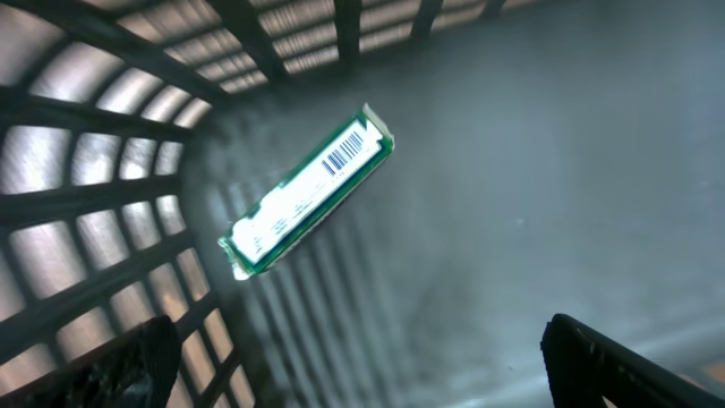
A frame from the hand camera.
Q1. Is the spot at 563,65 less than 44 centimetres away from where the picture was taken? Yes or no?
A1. Yes.

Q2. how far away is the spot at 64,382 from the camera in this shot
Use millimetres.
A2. Its depth is about 62 millimetres.

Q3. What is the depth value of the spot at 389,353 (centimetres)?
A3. I'd estimate 22.4 centimetres.

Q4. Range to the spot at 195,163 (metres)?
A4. Roughly 0.195 metres from the viewpoint.

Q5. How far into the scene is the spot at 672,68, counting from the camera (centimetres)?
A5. I'd say 20.7 centimetres.

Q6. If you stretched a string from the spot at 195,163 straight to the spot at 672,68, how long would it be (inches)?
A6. approx 10.7 inches

